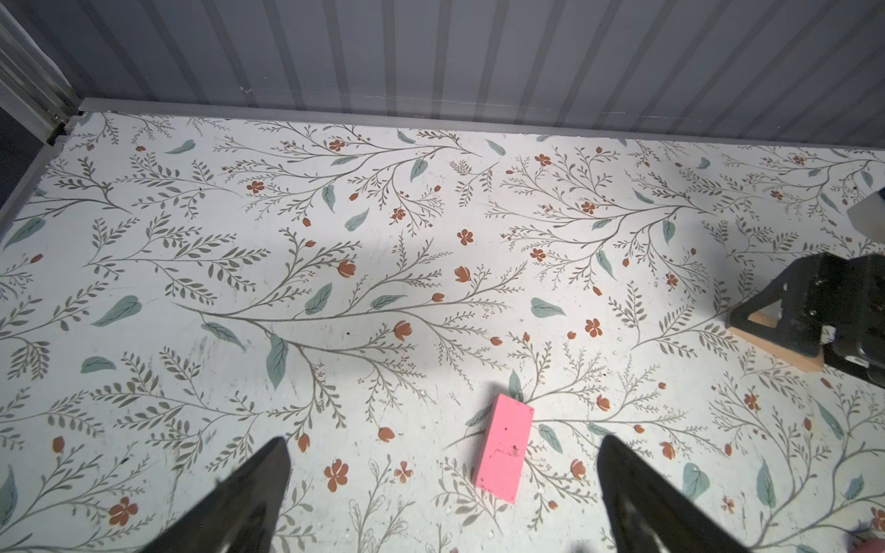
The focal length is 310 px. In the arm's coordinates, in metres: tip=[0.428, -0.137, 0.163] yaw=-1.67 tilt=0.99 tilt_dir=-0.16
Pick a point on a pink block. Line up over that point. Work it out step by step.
Pink block: pixel (505, 442)
Where the gripper would land: (421, 463)
Error right in the picture: about 0.058 m
Error up in the picture: about 0.012 m
Picture right, in the arm's axes = (cos(yaw), sin(yaw)) = (cos(-1.67), sin(-1.67)) = (-0.099, -0.995)
Picture up, in the arm's axes = (-sin(yaw), cos(yaw)) = (0.995, -0.099)
Move = error right * picture right + error up * picture up = 0.058 * (-0.099, -0.995) + 0.012 * (0.995, -0.099) = (0.006, -0.059) m
New position = tip + move = (0.428, -0.137) + (0.006, -0.059) = (0.434, -0.196) m
Length of the move = sqrt(0.006^2 + (-0.059)^2) = 0.059 m
Lined up before the move (within 0.02 m)? 0.059 >= 0.02, so no
